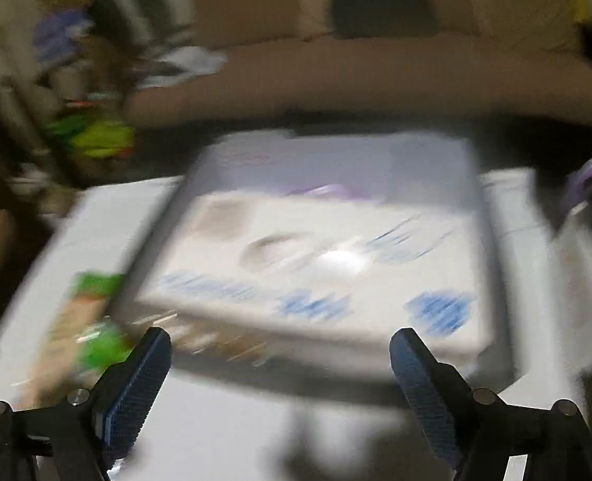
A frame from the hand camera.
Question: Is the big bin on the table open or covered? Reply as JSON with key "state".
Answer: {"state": "open"}

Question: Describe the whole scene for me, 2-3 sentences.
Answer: A blurry view shows a large grey tub on a white tabletop, holding a white board or box top with blue markings. Some green and brown packaging lies to the left of it, and a brown couch is in the background. Two dark gripper fingers reach in from the bottom edge.

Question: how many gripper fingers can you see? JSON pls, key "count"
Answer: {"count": 2}

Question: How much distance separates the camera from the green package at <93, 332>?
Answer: I'd estimate 36 centimetres.

